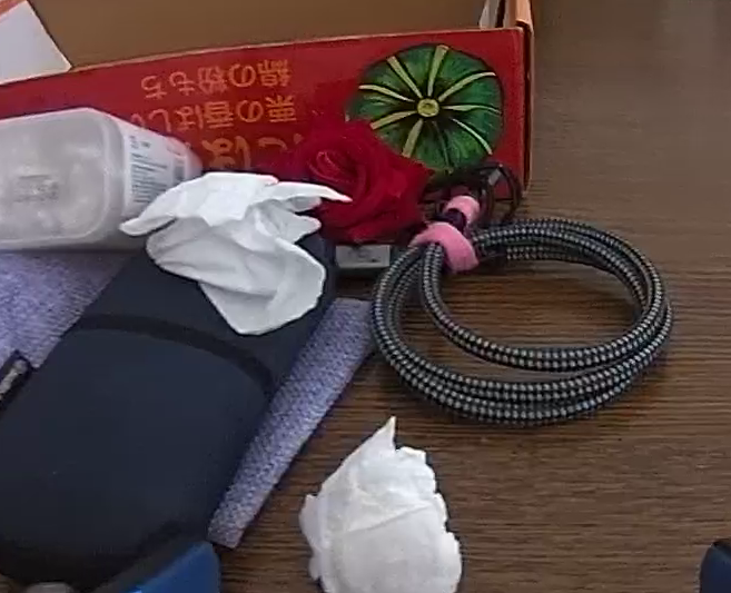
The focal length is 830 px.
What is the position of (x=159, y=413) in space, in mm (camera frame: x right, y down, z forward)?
(-52, 29, 203)

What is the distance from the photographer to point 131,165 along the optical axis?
0.256 m

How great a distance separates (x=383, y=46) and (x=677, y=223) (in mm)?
131

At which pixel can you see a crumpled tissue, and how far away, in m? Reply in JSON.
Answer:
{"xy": [382, 544], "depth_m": 0.173}

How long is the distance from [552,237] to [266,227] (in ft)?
0.330

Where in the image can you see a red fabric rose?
(363, 188)

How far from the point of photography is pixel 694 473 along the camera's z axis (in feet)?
0.658

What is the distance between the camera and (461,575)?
186 millimetres

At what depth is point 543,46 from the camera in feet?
1.636

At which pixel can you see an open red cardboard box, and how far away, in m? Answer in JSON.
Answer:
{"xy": [240, 94], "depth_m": 0.313}

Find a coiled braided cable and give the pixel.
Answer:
[530,316]

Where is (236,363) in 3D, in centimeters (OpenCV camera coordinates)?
(-3.5, 1.8, 22.0)

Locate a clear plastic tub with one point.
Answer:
(51,183)

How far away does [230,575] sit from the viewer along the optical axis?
0.194 meters

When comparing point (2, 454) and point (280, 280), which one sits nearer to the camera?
point (2, 454)

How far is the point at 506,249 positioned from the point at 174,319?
0.116 m

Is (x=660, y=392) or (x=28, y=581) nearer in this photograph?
(x=28, y=581)

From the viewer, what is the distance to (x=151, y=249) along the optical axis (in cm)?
24.5

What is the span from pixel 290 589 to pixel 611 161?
244 millimetres

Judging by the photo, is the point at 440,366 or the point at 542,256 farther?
the point at 542,256

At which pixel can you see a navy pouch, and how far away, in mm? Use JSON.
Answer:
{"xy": [129, 416], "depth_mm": 202}

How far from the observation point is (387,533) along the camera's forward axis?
0.174 metres

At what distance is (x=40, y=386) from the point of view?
8.47 inches
